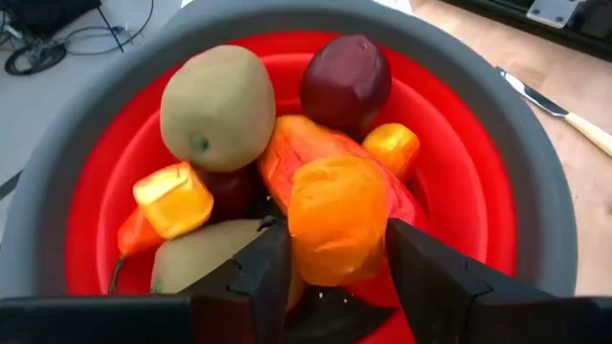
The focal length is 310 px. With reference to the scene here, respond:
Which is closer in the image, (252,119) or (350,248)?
(350,248)

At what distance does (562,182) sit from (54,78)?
2.26 meters

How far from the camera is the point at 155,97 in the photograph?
16.1 cm

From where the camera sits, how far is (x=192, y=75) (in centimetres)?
12.2

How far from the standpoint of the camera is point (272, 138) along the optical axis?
0.15 m

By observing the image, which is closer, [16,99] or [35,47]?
[16,99]

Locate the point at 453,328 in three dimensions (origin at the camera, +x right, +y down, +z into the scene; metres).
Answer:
(0.030, 0.032, 0.064)

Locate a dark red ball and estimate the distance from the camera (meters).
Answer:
[345,81], 0.139 meters

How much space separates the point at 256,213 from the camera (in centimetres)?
15.3

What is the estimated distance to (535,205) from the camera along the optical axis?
106 mm

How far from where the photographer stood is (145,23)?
1.89m

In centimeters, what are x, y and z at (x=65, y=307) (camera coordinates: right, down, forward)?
(-2.8, 1.5, 3.6)

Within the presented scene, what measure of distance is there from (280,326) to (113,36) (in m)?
2.28

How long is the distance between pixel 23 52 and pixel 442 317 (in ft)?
8.40

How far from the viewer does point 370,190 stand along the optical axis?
0.10 meters

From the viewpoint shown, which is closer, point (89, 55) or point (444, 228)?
point (444, 228)

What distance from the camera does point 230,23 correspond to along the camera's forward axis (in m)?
0.16

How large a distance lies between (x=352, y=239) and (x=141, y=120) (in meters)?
0.13
